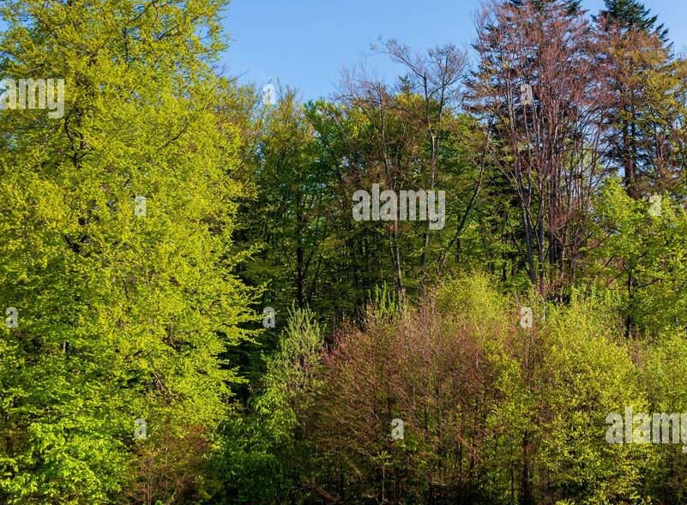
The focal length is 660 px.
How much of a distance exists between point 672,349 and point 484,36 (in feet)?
52.4

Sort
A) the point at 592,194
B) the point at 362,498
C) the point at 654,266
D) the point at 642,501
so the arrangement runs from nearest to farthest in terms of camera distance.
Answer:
the point at 642,501
the point at 362,498
the point at 654,266
the point at 592,194

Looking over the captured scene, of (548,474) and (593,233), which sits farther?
(593,233)

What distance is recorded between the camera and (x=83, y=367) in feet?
65.6

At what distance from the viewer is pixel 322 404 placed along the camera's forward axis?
22.2 meters

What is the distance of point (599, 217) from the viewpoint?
30.4 metres

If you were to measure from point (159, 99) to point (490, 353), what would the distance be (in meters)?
13.3

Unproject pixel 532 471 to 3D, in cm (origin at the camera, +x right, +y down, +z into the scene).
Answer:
(545, 633, 1858)

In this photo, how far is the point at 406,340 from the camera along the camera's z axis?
818 inches

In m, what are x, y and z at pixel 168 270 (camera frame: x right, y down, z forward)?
(-5.15, 0.53, 20.04)

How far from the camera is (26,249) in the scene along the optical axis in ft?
63.4

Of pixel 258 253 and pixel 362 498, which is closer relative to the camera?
pixel 362 498

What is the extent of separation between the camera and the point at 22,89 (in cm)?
1995

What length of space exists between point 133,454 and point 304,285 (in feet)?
57.7

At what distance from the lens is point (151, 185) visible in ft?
68.3

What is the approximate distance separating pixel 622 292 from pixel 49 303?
20.8 m

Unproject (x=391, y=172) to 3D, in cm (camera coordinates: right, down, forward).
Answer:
(246, -401, 3288)

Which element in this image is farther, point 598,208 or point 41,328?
point 598,208

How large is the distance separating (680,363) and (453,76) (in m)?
17.3

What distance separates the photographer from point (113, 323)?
19235mm

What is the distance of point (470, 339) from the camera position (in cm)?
2001

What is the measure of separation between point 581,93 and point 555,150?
9.33 ft

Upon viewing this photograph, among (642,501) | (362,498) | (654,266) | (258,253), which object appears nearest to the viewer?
(642,501)
